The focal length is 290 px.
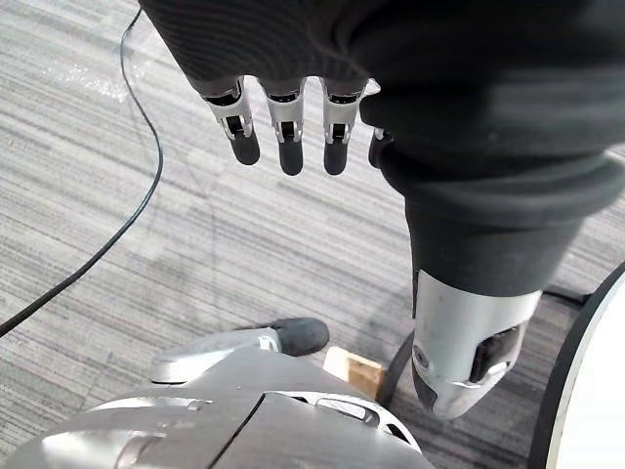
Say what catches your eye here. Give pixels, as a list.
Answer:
- floor (146, 243)

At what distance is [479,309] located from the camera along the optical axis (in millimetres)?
67

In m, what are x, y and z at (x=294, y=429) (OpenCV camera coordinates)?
(-0.006, 0.043, 0.070)

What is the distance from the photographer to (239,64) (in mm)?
79

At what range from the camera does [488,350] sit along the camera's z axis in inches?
2.82

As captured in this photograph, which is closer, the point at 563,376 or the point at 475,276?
the point at 475,276

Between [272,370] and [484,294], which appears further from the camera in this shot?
[272,370]

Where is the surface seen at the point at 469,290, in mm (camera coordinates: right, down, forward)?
(33, 10, 66)

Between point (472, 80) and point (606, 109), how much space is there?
0.069 feet

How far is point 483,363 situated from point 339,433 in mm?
40

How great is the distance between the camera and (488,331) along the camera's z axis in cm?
6.9

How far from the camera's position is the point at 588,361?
0.152 metres

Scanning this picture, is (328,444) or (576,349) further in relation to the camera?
(576,349)

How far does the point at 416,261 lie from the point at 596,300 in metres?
0.158

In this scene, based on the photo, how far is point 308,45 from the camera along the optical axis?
0.070 m

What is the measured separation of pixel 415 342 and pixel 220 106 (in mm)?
116

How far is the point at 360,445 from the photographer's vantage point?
0.069m

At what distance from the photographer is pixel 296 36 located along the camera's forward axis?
68 mm
